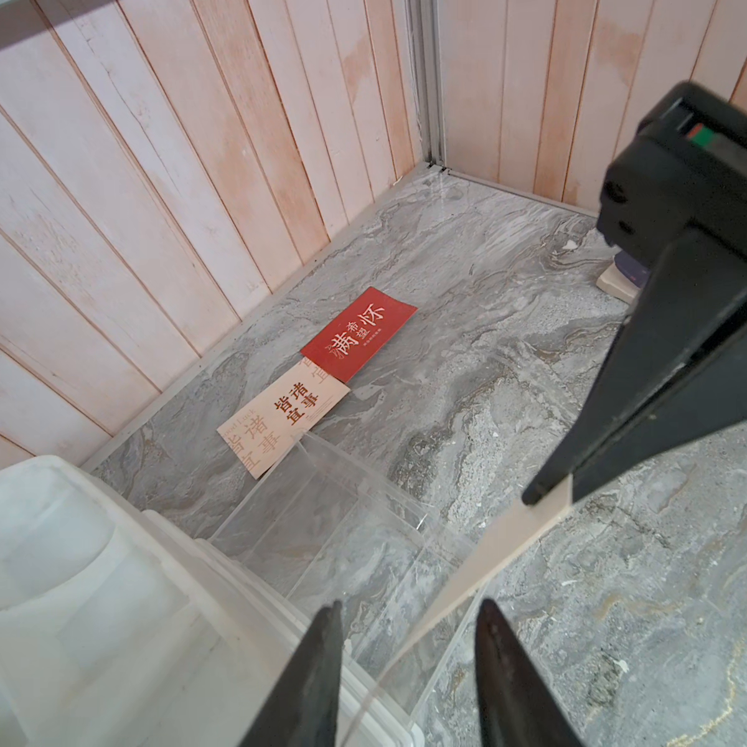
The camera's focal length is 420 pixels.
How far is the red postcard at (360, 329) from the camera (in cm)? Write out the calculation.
Physical size ≈ 13.2 cm
Endpoints: (322, 368), (392, 298)
Size in pixels = √((392 - 322)² + (368 - 298)²) = 99 px
Distance from the camera = focal length × physical size / size in pixels = 420 × 13.2 / 99 = 56.0 cm
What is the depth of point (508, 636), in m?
0.08
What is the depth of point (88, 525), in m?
0.22
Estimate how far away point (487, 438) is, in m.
0.45
